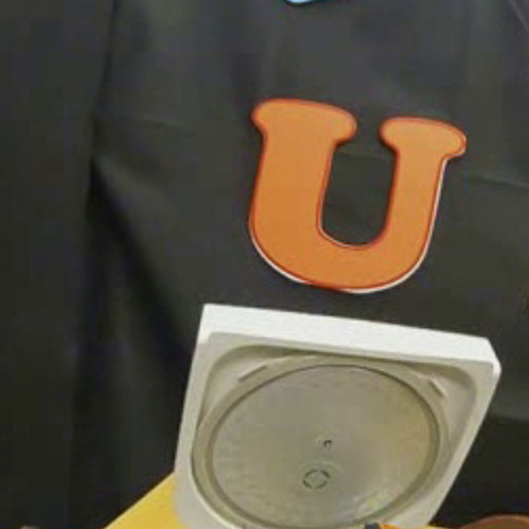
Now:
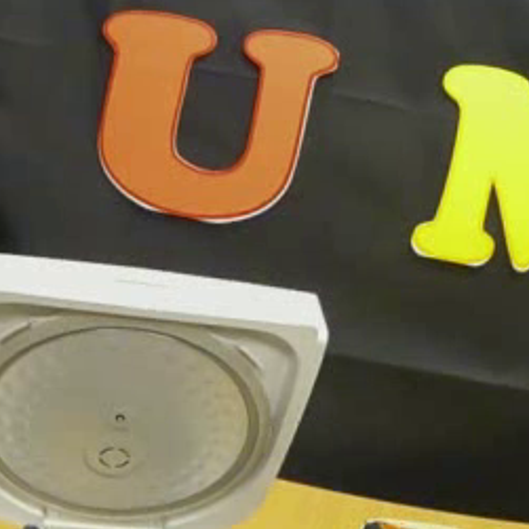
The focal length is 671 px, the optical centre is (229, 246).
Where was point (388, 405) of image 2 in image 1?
[515, 450]
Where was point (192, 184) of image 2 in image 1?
[336, 258]
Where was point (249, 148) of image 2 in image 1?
[387, 225]
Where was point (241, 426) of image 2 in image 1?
[424, 451]
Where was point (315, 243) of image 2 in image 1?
[446, 309]
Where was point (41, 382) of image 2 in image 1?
[266, 414]
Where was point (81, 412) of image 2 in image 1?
[295, 439]
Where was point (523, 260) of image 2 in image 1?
out of view
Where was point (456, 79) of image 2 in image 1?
out of view
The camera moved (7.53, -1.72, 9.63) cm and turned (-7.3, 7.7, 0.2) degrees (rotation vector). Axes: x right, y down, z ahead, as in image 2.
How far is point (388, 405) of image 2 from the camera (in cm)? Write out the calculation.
Match in image 1: (515, 450)
Lens distortion: too large to triangulate
Depth ≈ 87.4 cm
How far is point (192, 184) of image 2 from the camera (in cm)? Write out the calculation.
Match in image 1: (336, 258)
Lens distortion: too large to triangulate
Depth ≈ 88.8 cm
